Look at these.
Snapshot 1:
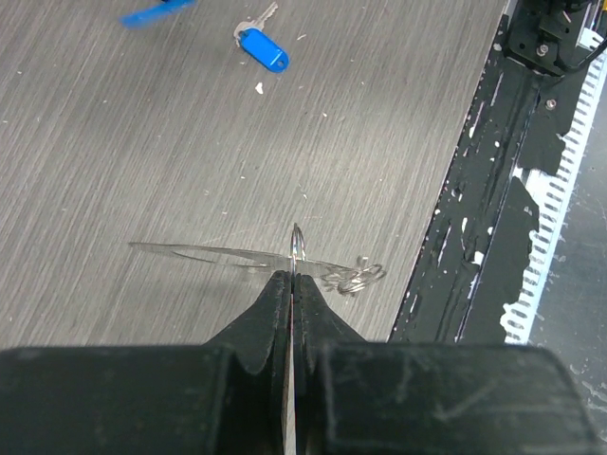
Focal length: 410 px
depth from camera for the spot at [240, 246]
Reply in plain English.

It's roughly 34.7 centimetres from the lens.

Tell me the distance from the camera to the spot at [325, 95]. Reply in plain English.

About 37.7 centimetres from the camera.

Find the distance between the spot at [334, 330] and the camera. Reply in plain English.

Approximately 9.0 centimetres.

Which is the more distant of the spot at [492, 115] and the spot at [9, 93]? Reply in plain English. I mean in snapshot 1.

The spot at [492, 115] is the farther one.

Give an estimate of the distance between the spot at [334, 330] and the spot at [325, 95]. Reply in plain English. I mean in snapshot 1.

About 32.1 centimetres, straight-line.

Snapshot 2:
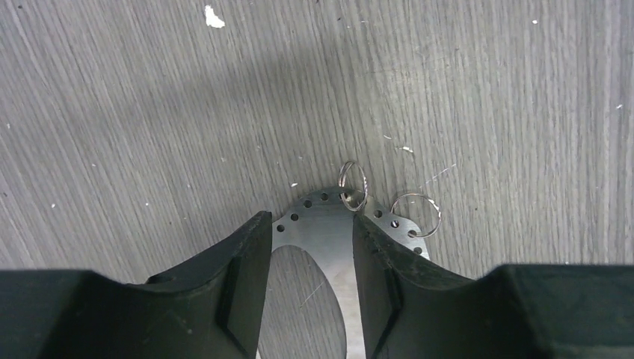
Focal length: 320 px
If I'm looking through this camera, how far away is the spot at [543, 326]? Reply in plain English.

Around 3.1 centimetres.

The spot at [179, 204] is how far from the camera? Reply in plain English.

It's about 16.6 centimetres away.

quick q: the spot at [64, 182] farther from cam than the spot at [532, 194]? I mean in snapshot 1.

nope

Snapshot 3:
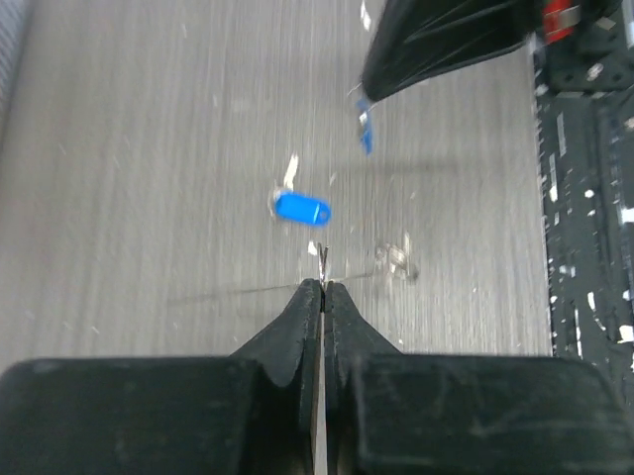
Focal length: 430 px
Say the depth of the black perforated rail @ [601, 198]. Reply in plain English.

The black perforated rail @ [601, 198] sits about 34.6 centimetres away.

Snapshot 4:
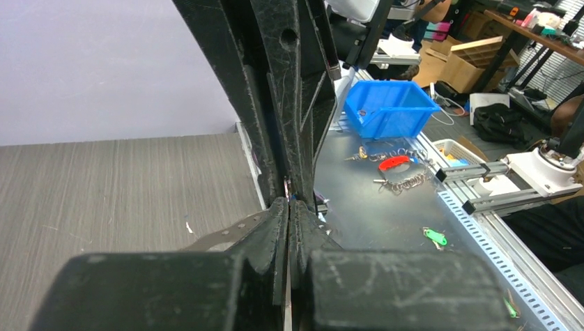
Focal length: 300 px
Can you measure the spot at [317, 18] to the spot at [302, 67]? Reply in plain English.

They're about 2.8 centimetres apart.

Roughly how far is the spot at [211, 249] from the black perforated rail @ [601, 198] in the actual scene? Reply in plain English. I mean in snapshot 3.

Straight line: 33.1 centimetres.

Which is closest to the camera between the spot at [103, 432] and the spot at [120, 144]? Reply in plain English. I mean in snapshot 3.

The spot at [103, 432].

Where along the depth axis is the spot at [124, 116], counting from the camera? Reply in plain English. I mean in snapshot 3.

Roughly 41.3 centimetres from the viewpoint.

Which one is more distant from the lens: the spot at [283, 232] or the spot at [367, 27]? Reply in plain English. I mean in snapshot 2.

It's the spot at [283, 232].

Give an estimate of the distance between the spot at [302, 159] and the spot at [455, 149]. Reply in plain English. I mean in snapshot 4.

~190.1 centimetres

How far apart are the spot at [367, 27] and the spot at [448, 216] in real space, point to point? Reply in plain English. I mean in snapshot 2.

Roughly 9.5 centimetres in a straight line.

